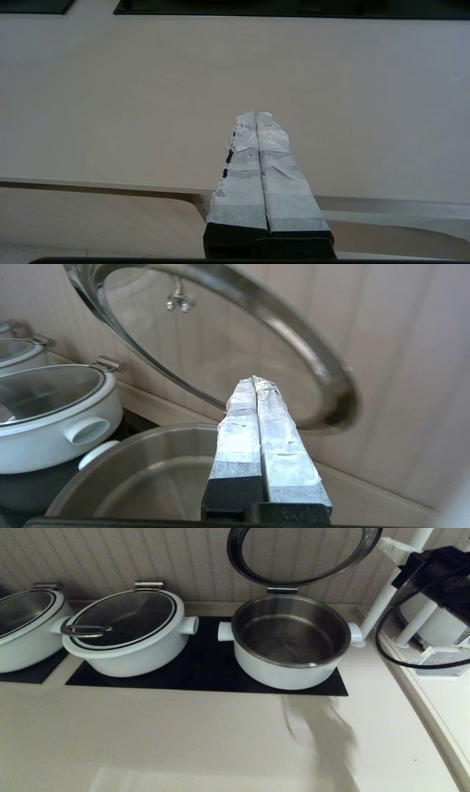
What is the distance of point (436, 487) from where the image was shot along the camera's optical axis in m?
0.37

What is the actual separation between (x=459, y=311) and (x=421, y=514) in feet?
1.08

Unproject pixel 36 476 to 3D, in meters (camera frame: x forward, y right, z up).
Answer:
(0.475, -0.413, -0.162)

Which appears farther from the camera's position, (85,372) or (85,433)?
(85,372)

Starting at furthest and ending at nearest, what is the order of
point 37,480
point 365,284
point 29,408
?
point 29,408
point 37,480
point 365,284

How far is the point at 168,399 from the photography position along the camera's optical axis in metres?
0.71

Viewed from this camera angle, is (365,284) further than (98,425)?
No

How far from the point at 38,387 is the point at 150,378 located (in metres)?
0.30

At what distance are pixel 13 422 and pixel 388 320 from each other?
0.66 meters

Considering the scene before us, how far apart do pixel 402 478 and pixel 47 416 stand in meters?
0.68

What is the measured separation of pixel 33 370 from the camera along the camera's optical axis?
0.64 m

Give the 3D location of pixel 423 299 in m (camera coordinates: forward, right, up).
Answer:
(0.290, 0.238, 0.127)

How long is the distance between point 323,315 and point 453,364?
0.18 metres

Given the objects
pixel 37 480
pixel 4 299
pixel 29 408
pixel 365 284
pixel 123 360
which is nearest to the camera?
pixel 365 284

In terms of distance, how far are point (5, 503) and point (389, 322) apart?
70.1cm

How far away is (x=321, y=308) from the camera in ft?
1.18

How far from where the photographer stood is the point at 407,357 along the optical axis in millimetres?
325

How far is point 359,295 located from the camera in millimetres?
324

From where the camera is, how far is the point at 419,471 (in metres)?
0.38

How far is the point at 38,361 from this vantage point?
2.487 feet

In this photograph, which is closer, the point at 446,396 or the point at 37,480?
the point at 446,396

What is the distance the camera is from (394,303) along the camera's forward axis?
307 mm

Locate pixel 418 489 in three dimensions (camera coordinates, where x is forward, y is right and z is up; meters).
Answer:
(0.392, 0.312, -0.156)
